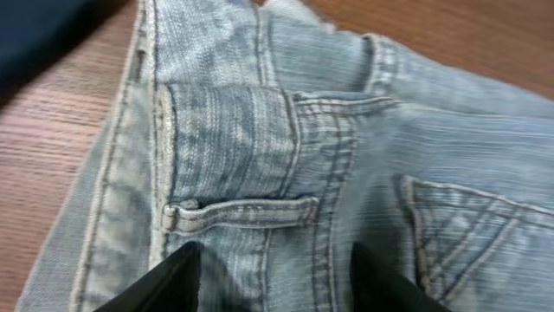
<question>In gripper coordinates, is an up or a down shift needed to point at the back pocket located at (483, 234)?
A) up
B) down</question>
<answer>B)</answer>
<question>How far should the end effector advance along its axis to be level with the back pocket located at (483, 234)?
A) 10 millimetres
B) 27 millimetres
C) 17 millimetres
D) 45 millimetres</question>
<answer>D)</answer>
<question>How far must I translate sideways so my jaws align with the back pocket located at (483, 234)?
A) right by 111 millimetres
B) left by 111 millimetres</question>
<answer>A)</answer>
